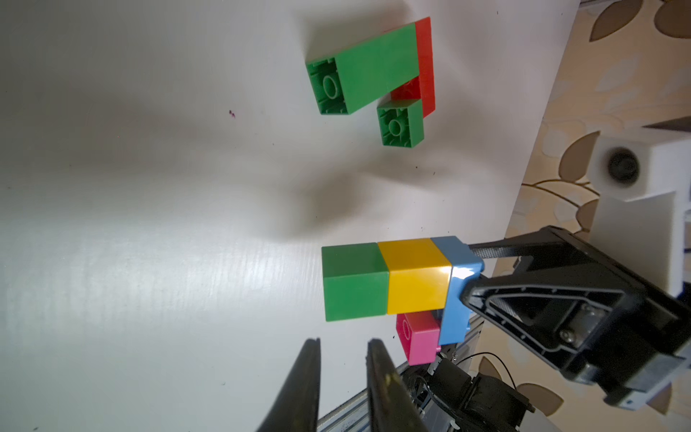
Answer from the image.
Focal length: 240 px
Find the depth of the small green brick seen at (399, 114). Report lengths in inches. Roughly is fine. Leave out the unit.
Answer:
8
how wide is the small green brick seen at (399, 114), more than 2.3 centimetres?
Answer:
Yes.
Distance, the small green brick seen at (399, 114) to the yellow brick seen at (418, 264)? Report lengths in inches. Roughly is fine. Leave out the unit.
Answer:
5
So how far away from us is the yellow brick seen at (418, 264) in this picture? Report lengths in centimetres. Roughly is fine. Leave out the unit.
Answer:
14
